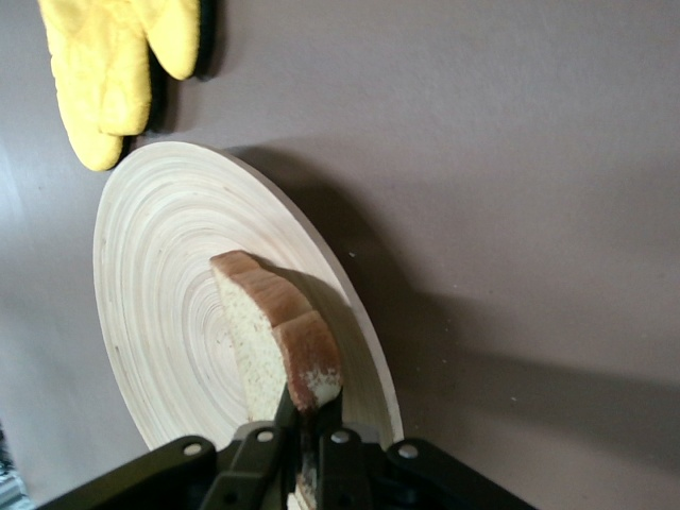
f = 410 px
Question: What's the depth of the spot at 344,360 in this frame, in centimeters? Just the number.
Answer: 19.5

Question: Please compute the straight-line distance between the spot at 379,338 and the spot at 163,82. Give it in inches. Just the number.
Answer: 9.0

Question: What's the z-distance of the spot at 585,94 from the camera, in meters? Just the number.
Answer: 0.139

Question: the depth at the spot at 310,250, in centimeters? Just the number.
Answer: 17.9

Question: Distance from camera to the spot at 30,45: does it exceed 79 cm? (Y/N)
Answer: N

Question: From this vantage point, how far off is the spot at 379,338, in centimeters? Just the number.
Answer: 21.9

